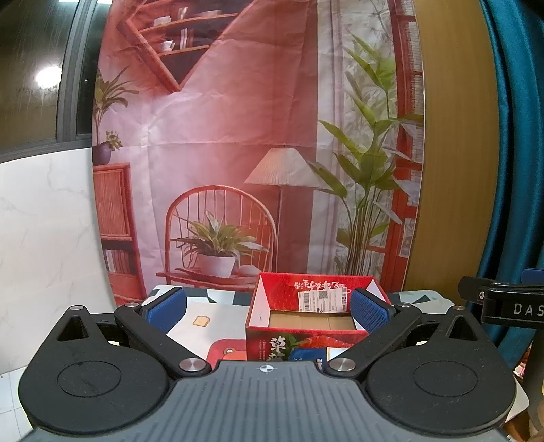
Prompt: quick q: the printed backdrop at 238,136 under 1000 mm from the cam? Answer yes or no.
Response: yes

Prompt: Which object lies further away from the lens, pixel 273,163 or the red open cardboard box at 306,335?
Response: Looks like pixel 273,163.

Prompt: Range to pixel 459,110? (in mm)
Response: The camera is 621 mm from pixel 459,110.

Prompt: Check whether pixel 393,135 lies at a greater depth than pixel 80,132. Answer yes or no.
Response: no

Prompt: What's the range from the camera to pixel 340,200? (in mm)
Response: Looks like 829 mm.

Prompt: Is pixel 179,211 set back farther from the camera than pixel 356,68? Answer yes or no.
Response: yes

